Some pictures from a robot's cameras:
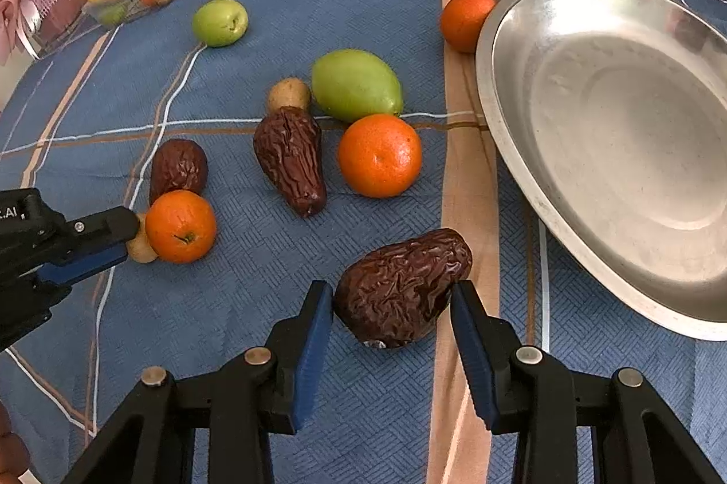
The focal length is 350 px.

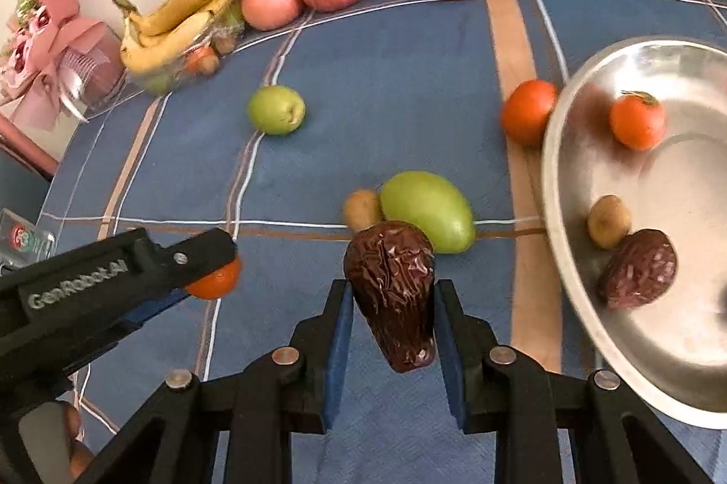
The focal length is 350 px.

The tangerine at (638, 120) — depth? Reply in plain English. Judging by eye, the tangerine at (638, 120) is 15 cm from the camera.
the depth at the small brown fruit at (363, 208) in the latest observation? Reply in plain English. The small brown fruit at (363, 208) in the latest observation has a depth from the camera of 19 cm.
